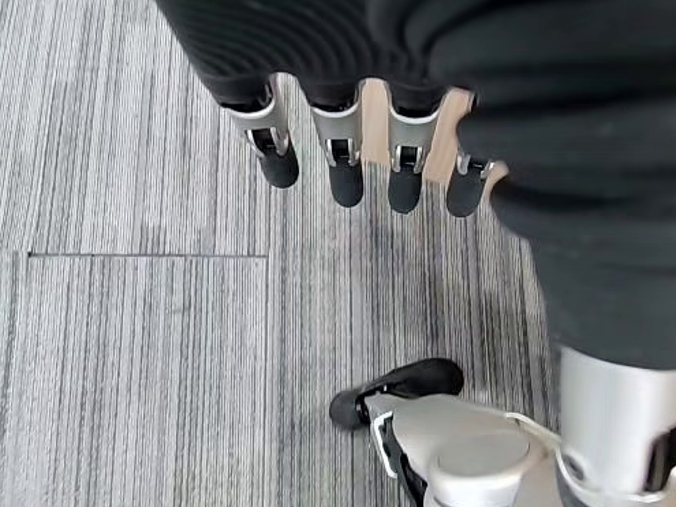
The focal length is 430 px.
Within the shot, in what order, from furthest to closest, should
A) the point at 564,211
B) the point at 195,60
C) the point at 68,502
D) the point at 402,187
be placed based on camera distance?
the point at 68,502, the point at 402,187, the point at 195,60, the point at 564,211

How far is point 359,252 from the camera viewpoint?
615 millimetres

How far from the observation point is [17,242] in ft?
2.04

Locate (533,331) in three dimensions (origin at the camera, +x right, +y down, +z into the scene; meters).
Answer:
(0.281, 0.111, 0.584)

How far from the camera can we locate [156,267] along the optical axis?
611 mm

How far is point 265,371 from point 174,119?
1.264 feet

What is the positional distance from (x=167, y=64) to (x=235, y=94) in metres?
0.65

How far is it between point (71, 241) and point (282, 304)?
0.970ft

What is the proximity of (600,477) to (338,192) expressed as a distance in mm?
151

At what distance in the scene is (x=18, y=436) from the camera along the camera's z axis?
55.5 cm

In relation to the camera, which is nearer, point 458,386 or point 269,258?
point 458,386

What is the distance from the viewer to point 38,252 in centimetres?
61.7

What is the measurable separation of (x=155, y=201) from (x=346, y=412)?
395 millimetres

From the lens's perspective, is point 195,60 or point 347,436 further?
point 347,436

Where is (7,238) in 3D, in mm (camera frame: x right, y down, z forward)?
(-444, -17, 622)

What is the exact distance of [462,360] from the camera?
1.884ft

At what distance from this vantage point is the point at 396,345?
1.906 feet

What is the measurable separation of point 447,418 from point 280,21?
0.28 metres

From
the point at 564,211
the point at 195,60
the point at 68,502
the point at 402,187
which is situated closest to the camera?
the point at 564,211

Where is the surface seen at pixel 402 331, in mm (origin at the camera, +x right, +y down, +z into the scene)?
(90, 110, 586)

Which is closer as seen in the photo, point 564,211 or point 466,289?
point 564,211

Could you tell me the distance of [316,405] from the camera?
0.56 meters

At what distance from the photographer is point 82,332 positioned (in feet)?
1.93
